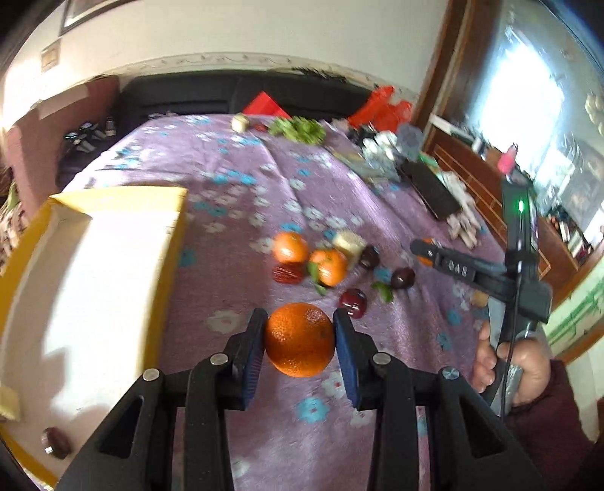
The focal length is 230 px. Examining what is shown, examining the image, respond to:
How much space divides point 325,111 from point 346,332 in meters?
1.511

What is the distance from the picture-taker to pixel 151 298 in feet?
0.451

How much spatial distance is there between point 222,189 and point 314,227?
0.466ft

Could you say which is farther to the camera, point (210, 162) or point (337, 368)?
point (210, 162)

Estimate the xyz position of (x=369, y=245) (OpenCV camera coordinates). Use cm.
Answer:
(7.7, -1.0, 25.2)

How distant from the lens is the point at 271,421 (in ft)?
0.438

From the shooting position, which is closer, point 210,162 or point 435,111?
point 210,162

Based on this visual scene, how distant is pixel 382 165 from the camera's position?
0.402m

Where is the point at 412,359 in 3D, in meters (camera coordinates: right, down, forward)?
(0.105, 0.099, 0.184)

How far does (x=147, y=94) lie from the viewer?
0.950 meters

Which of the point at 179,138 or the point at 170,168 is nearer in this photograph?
the point at 170,168

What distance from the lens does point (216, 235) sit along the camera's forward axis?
0.803ft

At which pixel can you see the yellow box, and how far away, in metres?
[125, 196], 0.213 metres

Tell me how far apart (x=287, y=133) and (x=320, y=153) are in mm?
82

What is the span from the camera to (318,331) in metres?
0.101

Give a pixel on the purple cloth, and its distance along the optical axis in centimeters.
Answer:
(242, 212), 27.7 centimeters

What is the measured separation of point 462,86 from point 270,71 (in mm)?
1230

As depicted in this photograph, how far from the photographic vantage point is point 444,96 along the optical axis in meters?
1.018

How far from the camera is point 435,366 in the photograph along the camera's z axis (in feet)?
0.592
